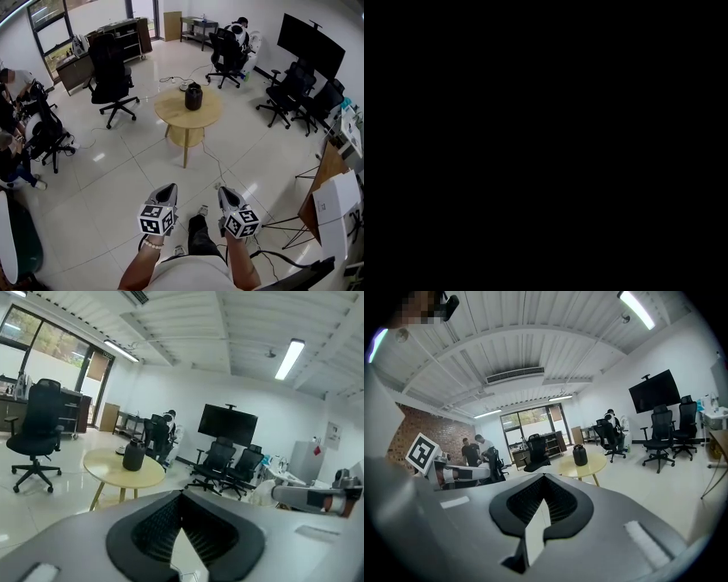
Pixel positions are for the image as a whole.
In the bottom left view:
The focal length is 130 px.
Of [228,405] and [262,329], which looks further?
[228,405]

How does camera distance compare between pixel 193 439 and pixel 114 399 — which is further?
pixel 114 399

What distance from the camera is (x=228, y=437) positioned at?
2.764 m

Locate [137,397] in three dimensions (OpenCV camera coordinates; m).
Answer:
(-1.590, -1.380, 4.359)

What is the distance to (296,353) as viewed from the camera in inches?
48.77

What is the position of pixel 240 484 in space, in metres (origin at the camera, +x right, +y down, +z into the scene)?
(1.390, 1.175, 2.858)

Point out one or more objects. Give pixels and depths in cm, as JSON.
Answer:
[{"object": "teapot", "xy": [133, 455], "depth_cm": 80.1}]

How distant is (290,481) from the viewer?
170.1 centimetres

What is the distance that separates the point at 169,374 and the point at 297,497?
4348mm

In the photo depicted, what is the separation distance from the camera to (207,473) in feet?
6.536

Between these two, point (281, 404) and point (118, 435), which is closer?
point (281, 404)

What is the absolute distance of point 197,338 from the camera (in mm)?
2083

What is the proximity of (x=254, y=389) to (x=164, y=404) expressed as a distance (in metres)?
2.582

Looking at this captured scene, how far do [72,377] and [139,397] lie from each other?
2.238 m

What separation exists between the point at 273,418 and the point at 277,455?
2.976 ft

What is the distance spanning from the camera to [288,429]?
8.536 ft

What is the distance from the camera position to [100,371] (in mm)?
3654

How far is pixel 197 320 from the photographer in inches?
71.83
